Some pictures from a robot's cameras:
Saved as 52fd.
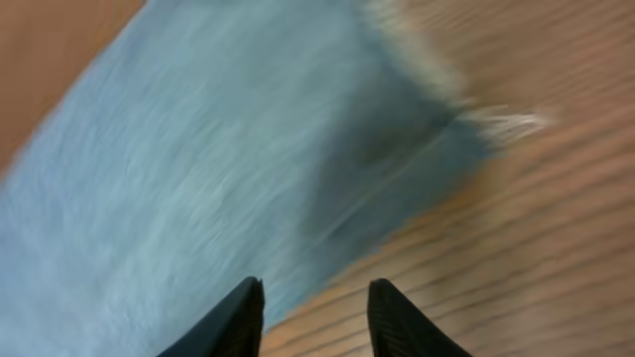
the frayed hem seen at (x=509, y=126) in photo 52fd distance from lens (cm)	14.0
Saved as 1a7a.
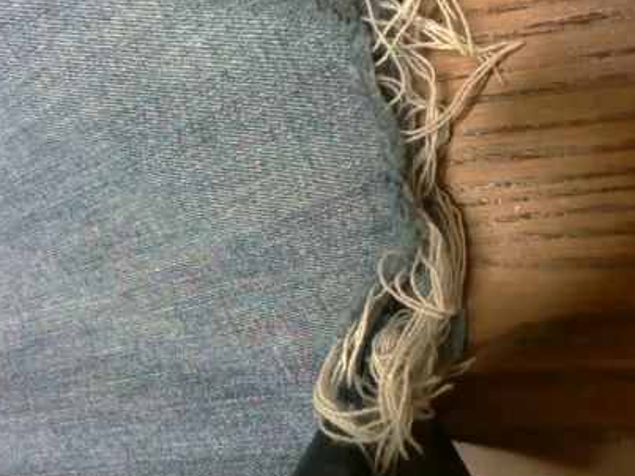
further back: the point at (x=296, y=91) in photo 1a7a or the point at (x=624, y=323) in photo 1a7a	point at (x=296, y=91) in photo 1a7a
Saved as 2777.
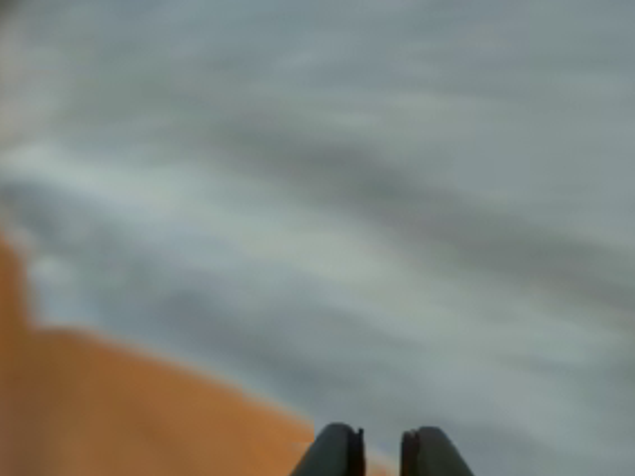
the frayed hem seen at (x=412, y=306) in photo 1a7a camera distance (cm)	9.1
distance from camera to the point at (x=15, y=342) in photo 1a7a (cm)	15.5
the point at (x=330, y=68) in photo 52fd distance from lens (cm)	15.4
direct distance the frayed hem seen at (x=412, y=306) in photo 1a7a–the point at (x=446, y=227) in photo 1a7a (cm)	1.6
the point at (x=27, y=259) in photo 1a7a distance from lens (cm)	14.6
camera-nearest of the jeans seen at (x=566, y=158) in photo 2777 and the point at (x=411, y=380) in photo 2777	jeans seen at (x=566, y=158) in photo 2777
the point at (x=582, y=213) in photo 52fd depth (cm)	13.9
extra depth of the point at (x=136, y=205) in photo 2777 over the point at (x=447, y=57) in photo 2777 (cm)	17.1
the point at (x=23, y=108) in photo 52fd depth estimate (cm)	20.6
